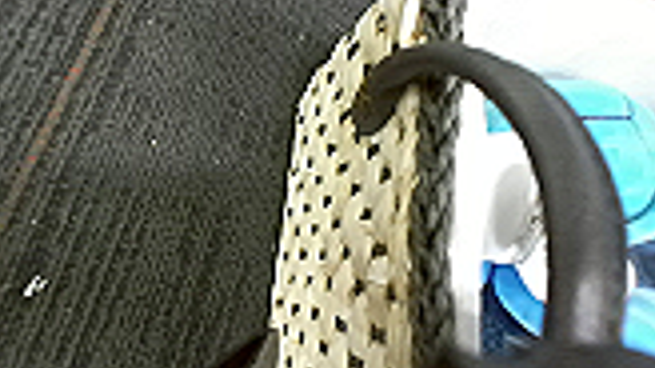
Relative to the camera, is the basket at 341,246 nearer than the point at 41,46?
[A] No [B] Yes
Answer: B
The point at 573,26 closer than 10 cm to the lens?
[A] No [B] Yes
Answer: A
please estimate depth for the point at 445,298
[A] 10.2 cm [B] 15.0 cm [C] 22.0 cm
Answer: A
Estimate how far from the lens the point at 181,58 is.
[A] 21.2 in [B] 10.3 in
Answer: B
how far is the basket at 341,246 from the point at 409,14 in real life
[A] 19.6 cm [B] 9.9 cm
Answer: B
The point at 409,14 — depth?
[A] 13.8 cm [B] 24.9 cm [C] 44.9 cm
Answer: A
